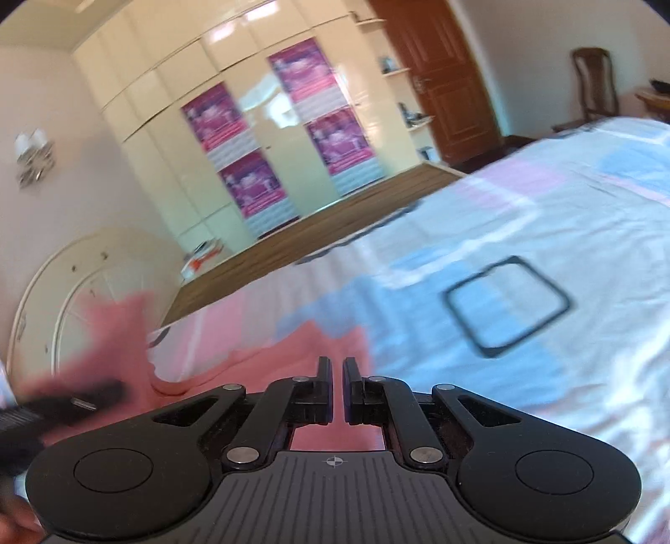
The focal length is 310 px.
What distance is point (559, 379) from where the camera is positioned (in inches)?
7.41

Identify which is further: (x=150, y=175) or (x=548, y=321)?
(x=150, y=175)

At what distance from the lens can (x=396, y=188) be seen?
1.751 m

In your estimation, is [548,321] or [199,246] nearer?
[548,321]

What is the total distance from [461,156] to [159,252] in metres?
2.956

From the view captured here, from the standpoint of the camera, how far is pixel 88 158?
151.1cm

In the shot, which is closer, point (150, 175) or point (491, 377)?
point (491, 377)

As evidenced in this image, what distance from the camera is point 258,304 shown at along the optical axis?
502 mm

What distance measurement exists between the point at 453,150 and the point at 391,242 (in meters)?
2.945

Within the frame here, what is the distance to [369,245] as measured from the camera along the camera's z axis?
0.489 m

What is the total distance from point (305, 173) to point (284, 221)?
429 mm

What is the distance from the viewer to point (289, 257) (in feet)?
5.332

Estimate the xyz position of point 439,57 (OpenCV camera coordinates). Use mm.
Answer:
(1003, -2283, 2292)

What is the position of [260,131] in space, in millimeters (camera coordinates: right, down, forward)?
(-581, -1224, 2119)

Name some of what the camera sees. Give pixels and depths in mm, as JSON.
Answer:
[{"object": "pink cloth", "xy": [293, 355], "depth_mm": 360}, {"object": "bed", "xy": [544, 251], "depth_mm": 297}]

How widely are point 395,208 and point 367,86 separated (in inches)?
50.27

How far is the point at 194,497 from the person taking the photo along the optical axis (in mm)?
44

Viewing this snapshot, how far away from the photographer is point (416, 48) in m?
2.232
